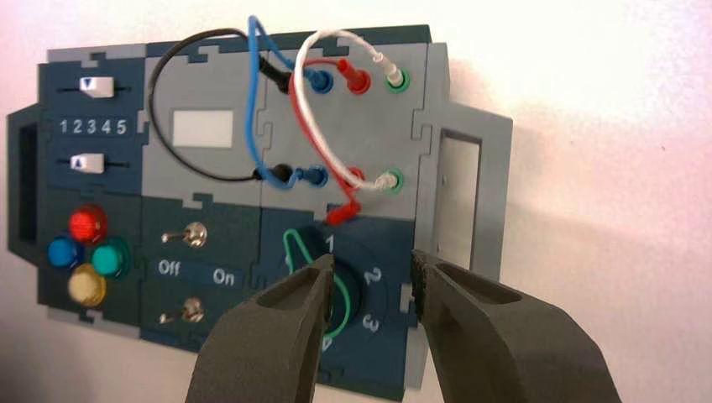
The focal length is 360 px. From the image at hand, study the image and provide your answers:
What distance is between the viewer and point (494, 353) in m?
0.078

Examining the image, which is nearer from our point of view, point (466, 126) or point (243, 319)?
point (243, 319)

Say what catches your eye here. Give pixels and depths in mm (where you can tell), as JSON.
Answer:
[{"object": "empty red socket", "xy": [356, 176]}, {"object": "green-edged knob", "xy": [290, 247], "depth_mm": 206}]

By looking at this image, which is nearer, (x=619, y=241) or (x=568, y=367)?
(x=568, y=367)

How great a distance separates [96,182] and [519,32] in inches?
13.30

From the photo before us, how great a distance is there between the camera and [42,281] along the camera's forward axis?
0.294 meters

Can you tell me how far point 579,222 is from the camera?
25.5 centimetres

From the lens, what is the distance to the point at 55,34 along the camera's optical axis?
0.398 metres

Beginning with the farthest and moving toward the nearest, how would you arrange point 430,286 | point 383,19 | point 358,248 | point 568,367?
1. point 383,19
2. point 358,248
3. point 430,286
4. point 568,367

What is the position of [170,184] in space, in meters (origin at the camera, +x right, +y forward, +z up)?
(-0.131, 0.252, 0.011)

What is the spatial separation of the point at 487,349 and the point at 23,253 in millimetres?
382

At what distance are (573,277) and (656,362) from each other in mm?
76

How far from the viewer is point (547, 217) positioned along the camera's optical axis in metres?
0.261

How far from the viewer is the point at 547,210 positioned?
0.261m

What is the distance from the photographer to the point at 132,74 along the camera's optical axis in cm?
25.8

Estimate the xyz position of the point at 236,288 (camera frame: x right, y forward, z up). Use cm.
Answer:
(-7.9, 23.9, -6.0)

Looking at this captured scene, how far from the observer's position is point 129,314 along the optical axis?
269mm

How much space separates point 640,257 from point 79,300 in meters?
0.411
